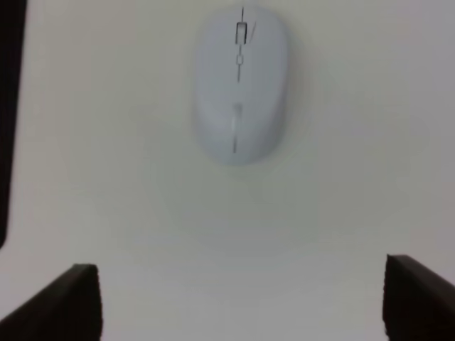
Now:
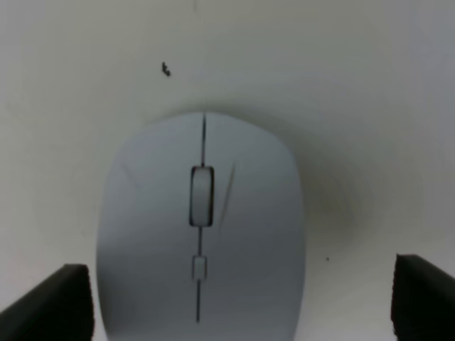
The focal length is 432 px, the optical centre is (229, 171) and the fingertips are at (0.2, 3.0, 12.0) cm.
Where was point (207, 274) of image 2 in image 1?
[243, 62]
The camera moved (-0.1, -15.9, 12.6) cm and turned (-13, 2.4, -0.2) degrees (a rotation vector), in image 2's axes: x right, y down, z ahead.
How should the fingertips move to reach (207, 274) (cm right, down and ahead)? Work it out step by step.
Match in image 1: (243, 62)
Lens distortion: small
Without the rotation = (243, 62) rotated by (13, -2.4, 0.2) degrees = (226, -51)
Disparity in y = -51 - 274 = -325 px
Pixels from centre = -51 - 171 = -222 px
Depth = (focal length · move down - pixels from centre · move ahead) / disparity = (432 · (-15.9) - (-222) · 12.6) / (-325) = (-6868.8 - (-2797.2)) / (-325) = -4071.6 / (-325) = 12.5 cm
Right of the camera = (x - centre x) · depth / focal length = (207 - 229) · 12.5 / 432 = -0.6 cm
Down from the camera = (y - centre y) · depth / focal length = (274 - 171) · 12.5 / 432 = 3.0 cm
From the fingertips = (right, down, depth) - fingertips = (-0.6, 3.0, 12.5) - (0.2, 3.0, 12.0) = (-0.8, 0.0, 0.5) cm
Would the fingertips close on that exact spot? yes
